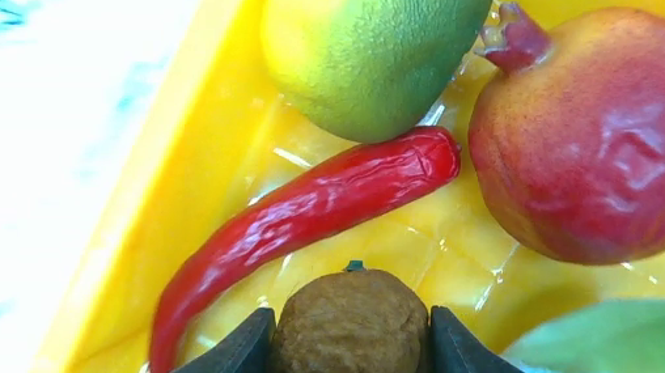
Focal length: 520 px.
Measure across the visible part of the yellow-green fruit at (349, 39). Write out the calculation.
Actual size ≈ 5.9 cm
Edges: (261, 39), (474, 39)
Size in pixels = 474 - 261 = 213 px
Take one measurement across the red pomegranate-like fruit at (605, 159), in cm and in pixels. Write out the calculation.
Actual size ≈ 6.7 cm
Edges: (584, 16), (621, 262)
Size in pixels = √((621 - 584)² + (262 - 16)²) = 249 px
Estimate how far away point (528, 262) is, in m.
0.202
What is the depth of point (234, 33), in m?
0.137
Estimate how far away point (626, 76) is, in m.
0.124
